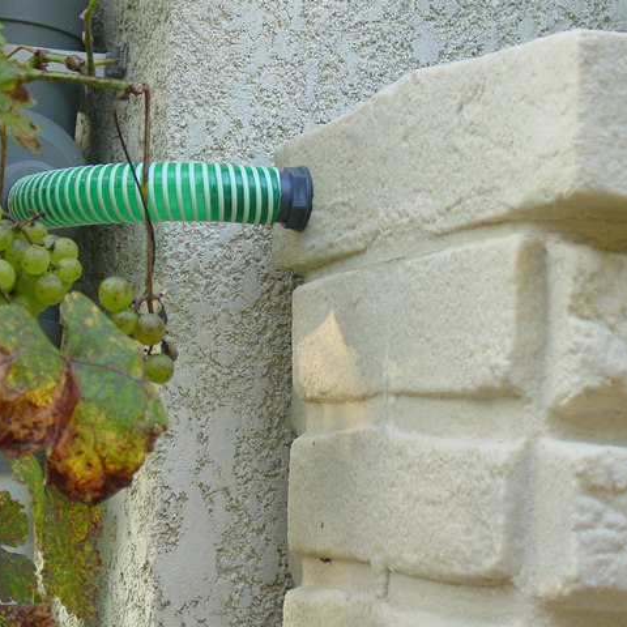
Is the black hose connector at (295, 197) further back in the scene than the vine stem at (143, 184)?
yes

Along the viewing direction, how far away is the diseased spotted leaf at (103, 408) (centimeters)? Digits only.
81.0

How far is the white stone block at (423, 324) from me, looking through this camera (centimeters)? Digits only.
99.9

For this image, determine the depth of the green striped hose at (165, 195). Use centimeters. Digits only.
111.9

